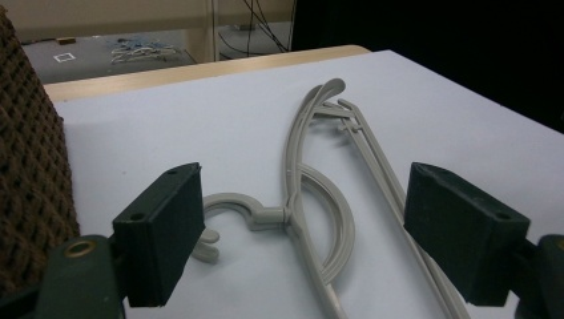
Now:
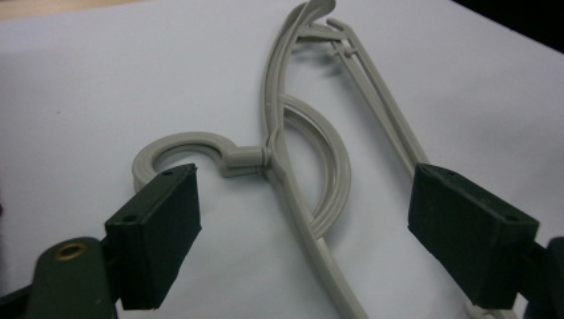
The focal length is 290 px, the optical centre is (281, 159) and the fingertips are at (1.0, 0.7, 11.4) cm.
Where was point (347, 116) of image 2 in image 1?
[354, 181]
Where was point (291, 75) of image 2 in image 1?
[308, 145]
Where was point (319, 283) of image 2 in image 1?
out of view
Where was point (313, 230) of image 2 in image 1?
[323, 277]
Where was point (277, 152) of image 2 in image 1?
[295, 211]
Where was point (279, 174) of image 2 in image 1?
[297, 230]
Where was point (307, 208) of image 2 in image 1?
[319, 259]
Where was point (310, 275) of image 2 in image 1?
[320, 317]
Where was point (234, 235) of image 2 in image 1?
[258, 280]
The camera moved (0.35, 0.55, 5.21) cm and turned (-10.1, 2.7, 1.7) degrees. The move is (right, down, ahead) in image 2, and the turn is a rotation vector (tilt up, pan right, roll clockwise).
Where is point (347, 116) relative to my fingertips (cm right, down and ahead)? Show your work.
Same point in image 1: (354, 181)
Lens distortion: small
Corrected for the turn = (354, 181) rotated by (10.1, -2.7, -1.7) degrees = (340, 128)
Shift in y = 128 − 116 = 12 px
Pixels from centre = 128 − 159 = -31 px
Depth = (focal length × move down − pixels from centre × move ahead) ÷ shift = (290 × 0.55 − (-31) × 5.21) ÷ 12 = (159.5 − (-161.51)) ÷ 12 = 321.01 ÷ 12 = 26.8 cm
Right of the camera = (x − centre x) × depth ÷ focal length = (347 − 281) × 26.8 ÷ 290 = 6.1 cm
Down from the camera = (y − centre y) × depth ÷ focal length = (116 − 159) × 26.8 ÷ 290 = -4.0 cm
From the fingertips = (right, down, depth) − fingertips = (6.1, -4.0, 26.8) − (1.0, 0.7, 11.4) = (5.1, -4.7, 15.4) cm
Would closing now pinch that exact spot? no
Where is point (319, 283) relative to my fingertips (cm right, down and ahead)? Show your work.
Same point in image 1: out of view, so can't triangulate
Estimated depth ≈ 16.3 cm
Right of the camera = (x − centre x) × depth ÷ focal length = (319 − 281) × 16.3 ÷ 290 = 2.1 cm
Down from the camera = (y − centre y) × depth ÷ focal length = (283 − 159) × 16.3 ÷ 290 = 7.0 cm
From the fingertips = (right, down, depth) − fingertips = (2.1, 7.0, 16.3) − (1.0, 0.7, 11.4) = (1.1, 6.3, 4.9) cm
Would closing now pinch that exact spot? no
